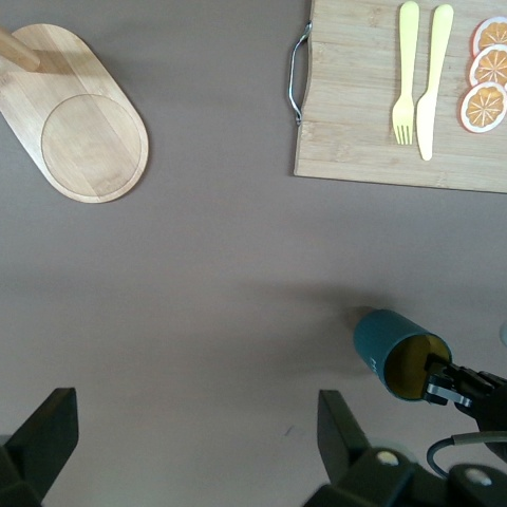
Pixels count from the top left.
The forward distance from the fingertips along the approach axis to the cup @ (394, 345) is 11.5in.
Compared with the fingertips, the cup @ (394, 345) sits off to the side by 8.0in right.
